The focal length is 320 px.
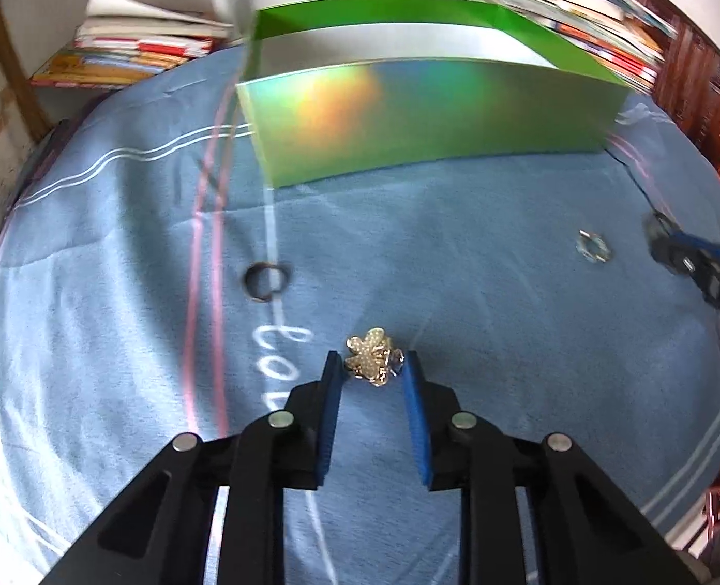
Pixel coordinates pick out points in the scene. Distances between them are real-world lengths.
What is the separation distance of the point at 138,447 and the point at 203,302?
0.269ft

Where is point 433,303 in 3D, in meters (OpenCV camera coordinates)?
(0.034, 0.005, 0.144)

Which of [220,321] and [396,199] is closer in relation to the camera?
[220,321]

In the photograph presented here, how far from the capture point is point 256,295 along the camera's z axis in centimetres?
14.8

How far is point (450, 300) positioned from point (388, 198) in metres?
0.07

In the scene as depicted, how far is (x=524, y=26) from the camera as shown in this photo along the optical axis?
21.3 cm

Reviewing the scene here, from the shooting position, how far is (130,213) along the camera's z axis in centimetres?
17.5

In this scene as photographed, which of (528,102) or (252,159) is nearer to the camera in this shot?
(528,102)

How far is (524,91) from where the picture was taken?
0.462 ft

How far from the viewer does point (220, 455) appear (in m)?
0.07

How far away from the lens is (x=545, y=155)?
194 mm

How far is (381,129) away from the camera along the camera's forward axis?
0.511ft

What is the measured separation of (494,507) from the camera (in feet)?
0.16

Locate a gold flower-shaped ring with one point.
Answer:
(370, 362)

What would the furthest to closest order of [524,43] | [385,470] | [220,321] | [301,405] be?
[524,43] > [220,321] > [385,470] > [301,405]

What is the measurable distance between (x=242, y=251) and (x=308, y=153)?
6.4 cm

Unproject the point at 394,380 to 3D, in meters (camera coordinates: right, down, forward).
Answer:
(0.014, 0.037, 0.128)

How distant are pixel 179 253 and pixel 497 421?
0.603 ft

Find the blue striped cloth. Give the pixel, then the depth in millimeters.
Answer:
(474, 272), 151 millimeters
